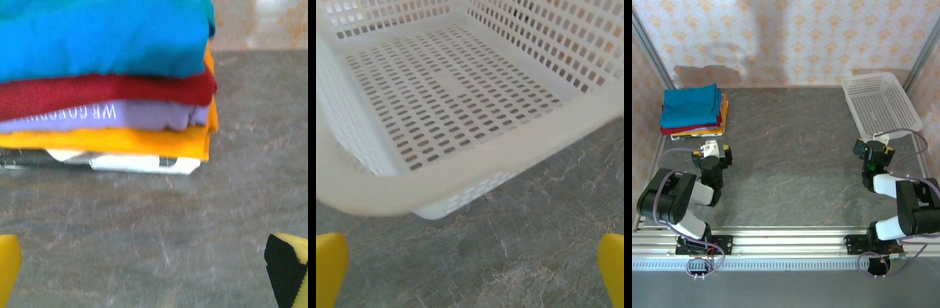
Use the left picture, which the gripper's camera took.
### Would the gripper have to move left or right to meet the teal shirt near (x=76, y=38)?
Left.

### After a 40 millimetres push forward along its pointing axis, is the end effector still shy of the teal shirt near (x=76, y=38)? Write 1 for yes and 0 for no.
1

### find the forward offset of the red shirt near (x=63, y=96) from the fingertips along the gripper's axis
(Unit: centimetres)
11.2 centimetres.

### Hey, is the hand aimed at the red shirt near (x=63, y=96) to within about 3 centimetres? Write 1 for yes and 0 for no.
0

